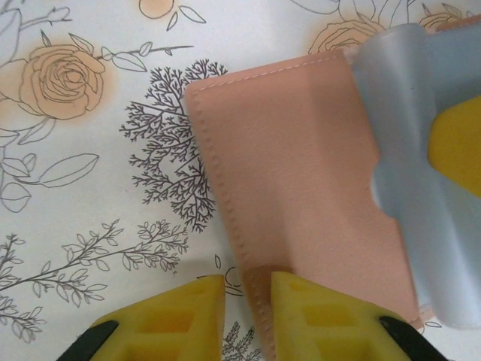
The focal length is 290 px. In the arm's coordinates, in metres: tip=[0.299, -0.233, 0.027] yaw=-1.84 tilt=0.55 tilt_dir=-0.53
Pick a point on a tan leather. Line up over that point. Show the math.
Tan leather: at (282, 128)
Going straight down, the gripper lands at: (246, 285)
Offset right in the image ~ 0.014 m
Offset up in the image ~ 0.052 m
Image right, in the arm's axes = (cos(yaw), sin(yaw)) = (cos(-1.84), sin(-1.84)) = (-0.266, -0.964)
Image up, in the arm's axes = (-sin(yaw), cos(yaw)) = (0.964, -0.266)
Move = offset right * image right + offset up * image up = 0.014 * (-0.266, -0.964) + 0.052 * (0.964, -0.266) = (0.046, -0.027) m
Goal = tip + move = (0.299, -0.233) + (0.046, -0.027) = (0.345, -0.260) m
Distance to move = sqrt(0.046**2 + (-0.027)**2) = 0.053 m
Lined up to begin with (within 0.02 m)? 0.053 >= 0.02, so no
